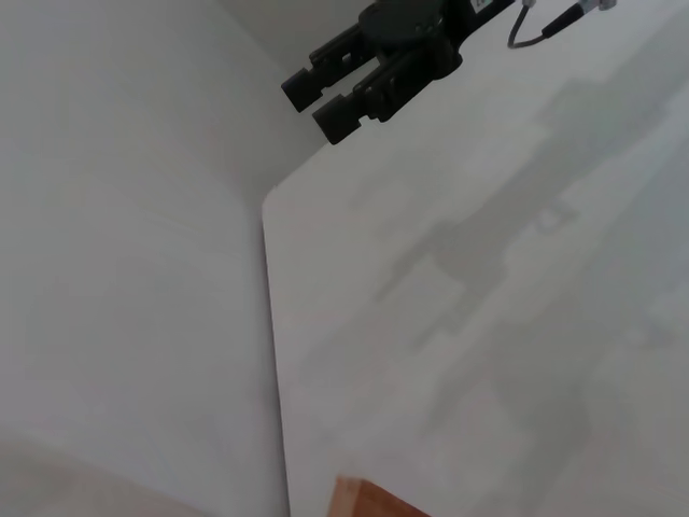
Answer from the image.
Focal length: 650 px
Compared with the surface at (156, 262), is the surface at (646, 40) farther from the camera? -> No
If I drew a straight line from the surface at (298, 343) to the surface at (366, 221), how long would it be (mm)? Leave out the unit. -> 118
Tell me the distance between the camera and the surface at (256, 260). Report lengths in mm. Leave out the unit. -> 654
Please estimate how far the surface at (156, 262) lies from the surface at (254, 58). Report lengths in mm. Leave out the unit. -> 613
whether the surface at (254, 58) is farther from the viewer than the surface at (413, 430) -> Yes
